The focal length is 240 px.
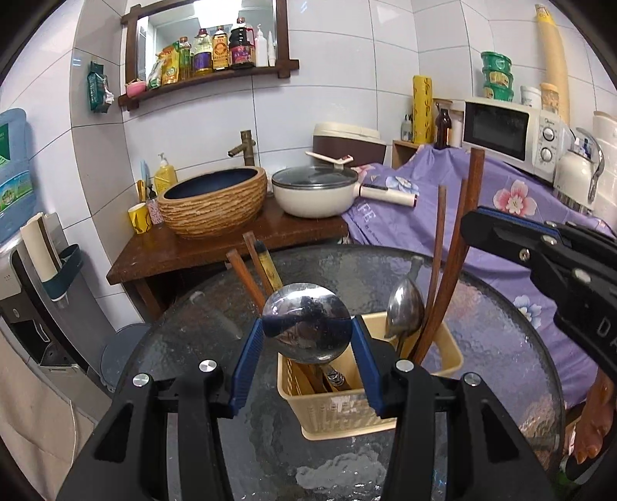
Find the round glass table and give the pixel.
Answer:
[216,316]

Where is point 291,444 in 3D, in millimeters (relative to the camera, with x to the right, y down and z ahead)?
(-20, 226, 224)

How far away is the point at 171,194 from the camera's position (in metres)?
0.721

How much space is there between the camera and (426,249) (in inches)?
26.31

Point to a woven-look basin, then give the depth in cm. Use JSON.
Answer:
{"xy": [214, 200], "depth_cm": 59.1}

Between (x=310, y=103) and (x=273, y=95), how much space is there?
173 millimetres

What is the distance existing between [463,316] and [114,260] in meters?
1.001

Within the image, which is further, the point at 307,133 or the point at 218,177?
the point at 307,133

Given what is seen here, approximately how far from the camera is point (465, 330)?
0.342 m

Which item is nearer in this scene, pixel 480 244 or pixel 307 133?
pixel 480 244

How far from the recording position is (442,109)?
2.433 ft

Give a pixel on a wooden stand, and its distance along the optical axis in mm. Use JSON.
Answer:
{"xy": [193, 252], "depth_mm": 620}

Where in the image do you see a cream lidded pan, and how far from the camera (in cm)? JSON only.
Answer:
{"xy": [314, 191], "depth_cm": 64.9}

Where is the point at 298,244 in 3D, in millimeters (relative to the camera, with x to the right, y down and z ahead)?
(-27, -47, 689)

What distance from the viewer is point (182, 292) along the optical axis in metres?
0.884

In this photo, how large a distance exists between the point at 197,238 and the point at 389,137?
1.043 meters

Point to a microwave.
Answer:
[509, 131]

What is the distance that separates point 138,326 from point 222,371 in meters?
0.902

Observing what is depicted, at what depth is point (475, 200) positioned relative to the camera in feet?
0.308

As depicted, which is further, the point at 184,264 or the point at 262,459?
the point at 184,264

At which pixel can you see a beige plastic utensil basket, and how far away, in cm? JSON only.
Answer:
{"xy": [339, 418], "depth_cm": 17.7}

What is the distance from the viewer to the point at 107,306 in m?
0.657

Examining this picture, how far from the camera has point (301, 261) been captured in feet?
1.831
